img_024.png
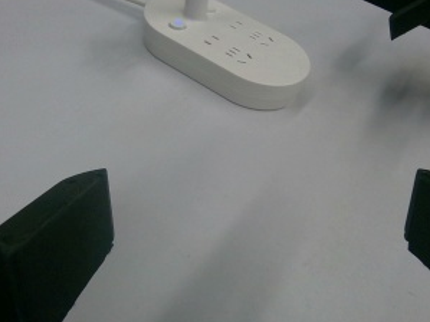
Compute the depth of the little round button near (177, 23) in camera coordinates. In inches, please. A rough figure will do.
12 inches.

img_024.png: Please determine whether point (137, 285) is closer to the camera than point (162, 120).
Yes.

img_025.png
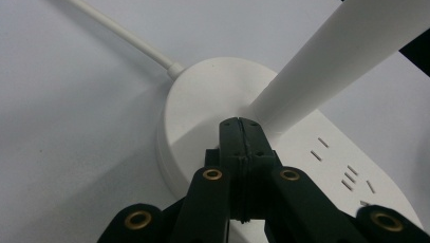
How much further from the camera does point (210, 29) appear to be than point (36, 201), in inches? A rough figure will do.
4 inches.

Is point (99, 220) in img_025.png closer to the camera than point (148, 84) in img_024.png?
Yes.

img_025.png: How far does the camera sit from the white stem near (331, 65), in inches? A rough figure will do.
3 inches.

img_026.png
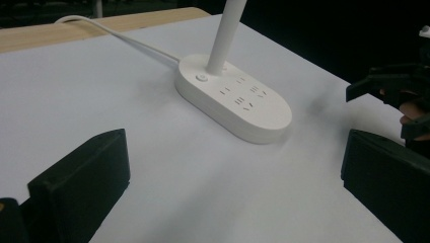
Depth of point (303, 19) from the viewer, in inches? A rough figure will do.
24 inches.

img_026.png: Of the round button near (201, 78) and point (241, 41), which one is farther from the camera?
Point (241, 41).

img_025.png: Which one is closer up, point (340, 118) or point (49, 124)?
Point (49, 124).

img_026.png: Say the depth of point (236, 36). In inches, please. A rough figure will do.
20 inches.

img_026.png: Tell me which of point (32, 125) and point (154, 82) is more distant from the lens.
Point (154, 82).

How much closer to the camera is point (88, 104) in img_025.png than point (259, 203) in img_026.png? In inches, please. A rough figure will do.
4 inches.

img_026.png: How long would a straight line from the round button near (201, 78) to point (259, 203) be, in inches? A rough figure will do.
7 inches.

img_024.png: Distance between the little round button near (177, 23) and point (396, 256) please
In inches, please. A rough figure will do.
11 inches.

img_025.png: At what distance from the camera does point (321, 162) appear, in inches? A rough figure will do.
5 inches.

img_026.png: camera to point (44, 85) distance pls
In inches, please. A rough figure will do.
10 inches.

